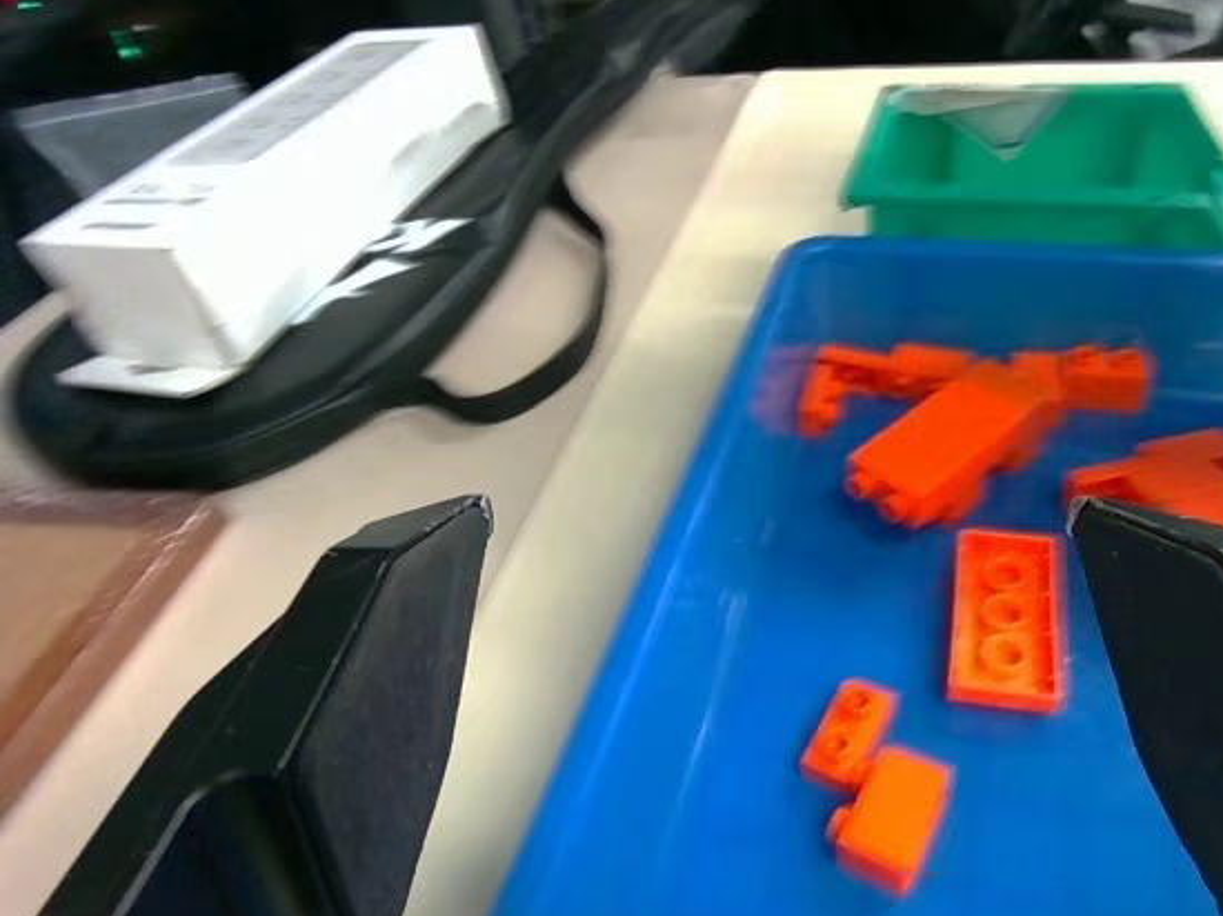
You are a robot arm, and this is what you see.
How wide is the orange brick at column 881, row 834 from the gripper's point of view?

I'd put it at 0.020 m.

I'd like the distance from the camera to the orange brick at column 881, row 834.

About 0.206 m from the camera.

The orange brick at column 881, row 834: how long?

About 0.031 m, I think.

